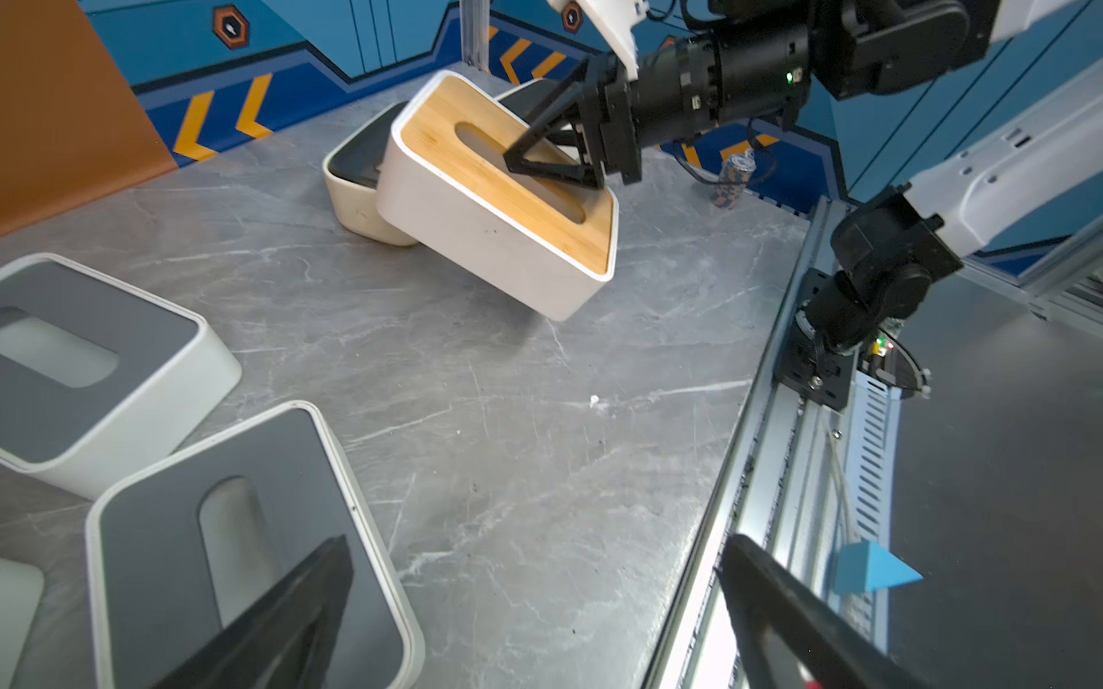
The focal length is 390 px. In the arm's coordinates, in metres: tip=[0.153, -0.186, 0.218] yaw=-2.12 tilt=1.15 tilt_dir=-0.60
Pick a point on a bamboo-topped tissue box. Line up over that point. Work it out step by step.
Bamboo-topped tissue box: at (526, 231)
Going straight down, the gripper lands at: (502, 627)
Offset right in the image ≈ -0.002 m
Offset up in the image ≈ 0.197 m
Image right, in the arm's axes = (cos(yaw), sin(yaw)) = (cos(-2.12), sin(-2.12)) = (-0.522, -0.853)
Image up, in the arm's axes = (-sin(yaw), cos(yaw)) = (0.853, -0.522)
Move = offset right · image right + offset up · image up = -0.002 · (-0.522, -0.853) + 0.197 · (0.853, -0.522) = (0.169, -0.101) m
New position = tip + move = (0.153, -0.186) + (0.169, -0.101) = (0.322, -0.287) m
Length of the move = √(0.169² + (-0.101)²) = 0.197 m
Lined up before the move (within 0.02 m)? 0.197 ≥ 0.02, so no
